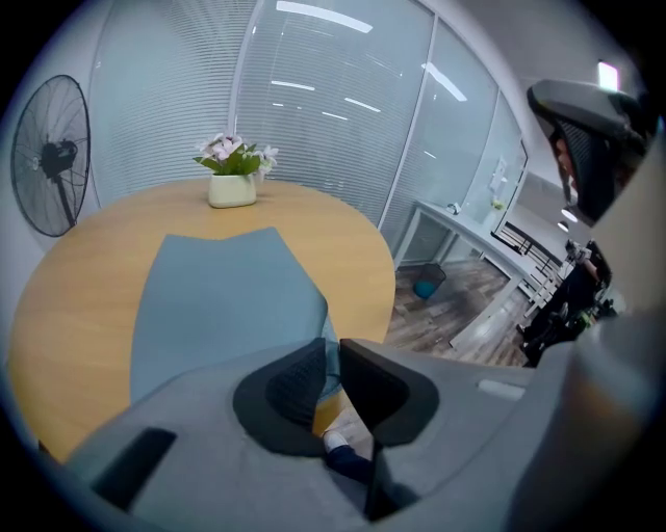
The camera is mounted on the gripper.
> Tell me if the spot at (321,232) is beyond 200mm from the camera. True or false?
True
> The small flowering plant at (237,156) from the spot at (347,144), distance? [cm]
78.0cm
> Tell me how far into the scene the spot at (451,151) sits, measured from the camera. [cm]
100.1cm
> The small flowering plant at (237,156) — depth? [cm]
27.7cm
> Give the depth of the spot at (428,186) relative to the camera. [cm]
117.3cm
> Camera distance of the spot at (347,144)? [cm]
81.8cm
